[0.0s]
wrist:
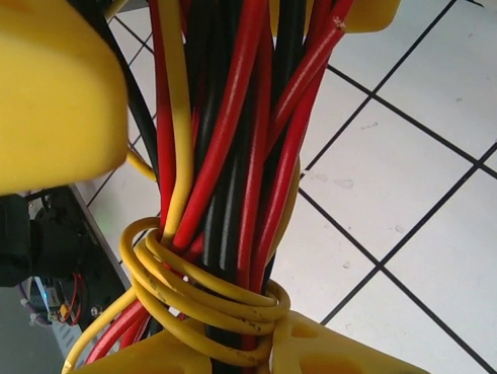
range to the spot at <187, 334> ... 7.1cm
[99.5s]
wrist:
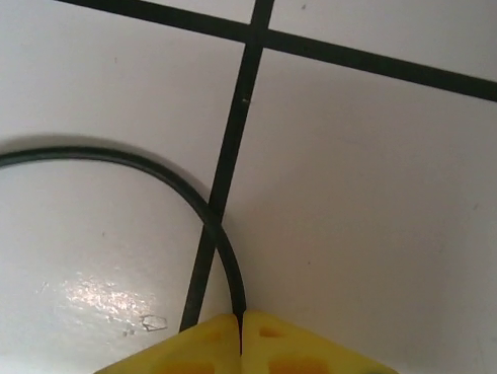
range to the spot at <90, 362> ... 9.8cm
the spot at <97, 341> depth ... 9.7cm
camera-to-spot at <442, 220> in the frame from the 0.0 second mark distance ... 29.1cm
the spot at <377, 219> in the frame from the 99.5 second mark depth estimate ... 9.0cm
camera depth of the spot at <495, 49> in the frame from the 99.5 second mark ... 8.4cm
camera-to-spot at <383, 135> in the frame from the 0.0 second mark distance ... 32.7cm
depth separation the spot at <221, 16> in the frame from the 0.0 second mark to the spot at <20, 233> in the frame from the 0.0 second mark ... 30.9cm
